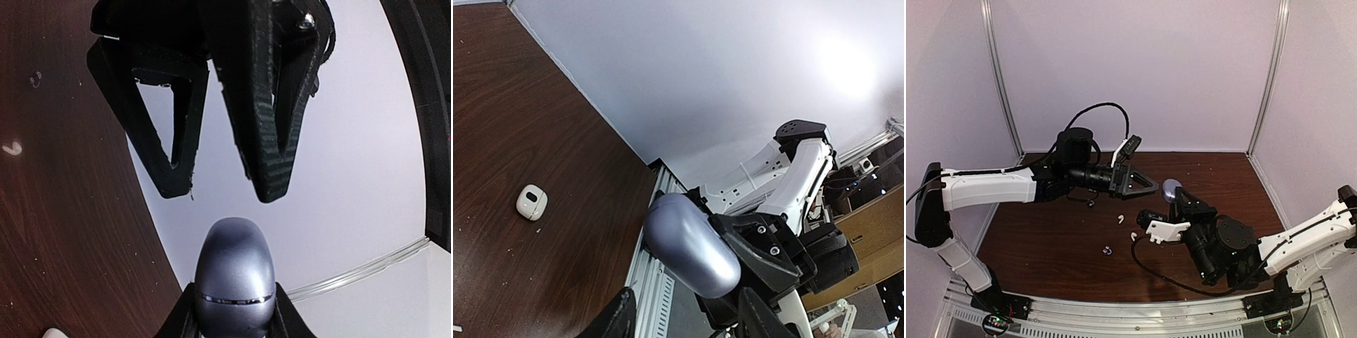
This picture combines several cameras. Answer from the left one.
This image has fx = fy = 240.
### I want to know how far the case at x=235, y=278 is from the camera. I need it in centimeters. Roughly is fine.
7 centimeters

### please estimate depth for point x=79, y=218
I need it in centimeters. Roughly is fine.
35 centimeters

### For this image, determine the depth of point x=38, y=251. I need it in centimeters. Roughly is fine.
24 centimeters

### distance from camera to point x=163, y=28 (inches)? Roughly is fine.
4 inches

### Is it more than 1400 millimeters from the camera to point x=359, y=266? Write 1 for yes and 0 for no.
0

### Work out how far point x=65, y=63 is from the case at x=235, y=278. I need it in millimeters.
538 millimeters

